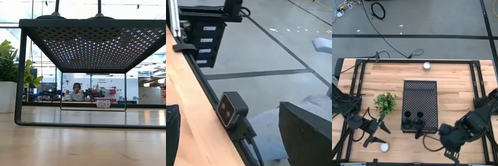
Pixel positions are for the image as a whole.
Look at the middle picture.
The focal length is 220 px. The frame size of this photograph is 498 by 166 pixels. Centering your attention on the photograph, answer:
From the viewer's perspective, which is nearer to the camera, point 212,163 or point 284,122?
point 284,122

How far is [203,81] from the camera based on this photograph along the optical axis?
46.5cm

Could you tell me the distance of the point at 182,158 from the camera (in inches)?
12.24

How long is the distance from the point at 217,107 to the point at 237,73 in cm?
180.8

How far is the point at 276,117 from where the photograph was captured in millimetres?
836

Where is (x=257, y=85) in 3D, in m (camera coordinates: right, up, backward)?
(0.071, -0.021, -2.143)

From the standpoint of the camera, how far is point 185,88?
43.2 centimetres

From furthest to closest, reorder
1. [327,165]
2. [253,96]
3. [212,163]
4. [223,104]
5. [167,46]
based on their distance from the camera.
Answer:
[253,96] → [167,46] → [223,104] → [212,163] → [327,165]

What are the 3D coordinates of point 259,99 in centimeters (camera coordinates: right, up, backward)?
(8.3, -13.9, -198.4)

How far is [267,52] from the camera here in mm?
2770

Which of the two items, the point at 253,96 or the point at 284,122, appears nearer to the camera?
the point at 284,122

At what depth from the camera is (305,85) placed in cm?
239.9

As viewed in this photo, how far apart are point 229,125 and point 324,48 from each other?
72.5 cm

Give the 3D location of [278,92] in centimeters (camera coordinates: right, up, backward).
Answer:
(26.0, -9.1, -215.4)

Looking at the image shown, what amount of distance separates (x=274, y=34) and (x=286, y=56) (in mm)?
616

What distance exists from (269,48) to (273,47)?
0.282 ft

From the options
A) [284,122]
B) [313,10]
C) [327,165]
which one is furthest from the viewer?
[313,10]

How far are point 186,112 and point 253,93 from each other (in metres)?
1.647

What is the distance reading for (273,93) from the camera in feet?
6.954

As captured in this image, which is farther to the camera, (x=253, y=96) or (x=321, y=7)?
(x=321, y=7)

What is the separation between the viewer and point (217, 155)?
0.335m

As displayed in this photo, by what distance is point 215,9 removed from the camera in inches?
30.91

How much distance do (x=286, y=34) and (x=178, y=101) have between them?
3.225 m
